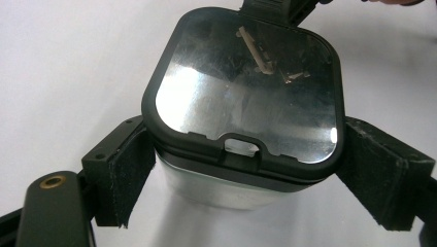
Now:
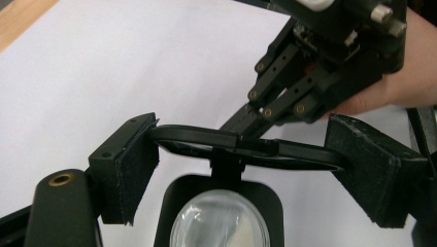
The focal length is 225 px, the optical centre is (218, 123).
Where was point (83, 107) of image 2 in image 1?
[76, 17]
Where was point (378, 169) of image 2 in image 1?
on the gripper
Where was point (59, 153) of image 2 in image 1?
[43, 60]
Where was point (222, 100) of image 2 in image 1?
hidden
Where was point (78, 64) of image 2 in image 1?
out of view
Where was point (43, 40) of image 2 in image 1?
out of view
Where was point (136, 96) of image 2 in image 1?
[139, 11]
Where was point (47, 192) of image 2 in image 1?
on the gripper
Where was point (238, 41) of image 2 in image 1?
out of view
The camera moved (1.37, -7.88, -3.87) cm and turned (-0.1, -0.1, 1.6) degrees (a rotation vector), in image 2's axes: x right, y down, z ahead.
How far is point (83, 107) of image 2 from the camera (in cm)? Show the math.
Match in image 1: (76, 17)
Lens distortion: small
With the camera's turn undone = (76, 17) rotated by (0.1, 0.1, -1.6) degrees = (74, 21)
Shift in y = 21 - 107 = -86 px
Pixels from centre = 21 - 123 = -102 px
Depth = (focal length * move down - pixels from centre * move ahead) / shift = (225 * (-7.88) - (-102) * (-3.87)) / (-86) = (-1773 - 394.74) / (-86) = -2167.74 / (-86) = 25.2 cm
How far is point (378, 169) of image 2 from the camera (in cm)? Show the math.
Match in image 1: it moves with the camera, so can't triangulate
Depth by eye ≈ 7.1 cm
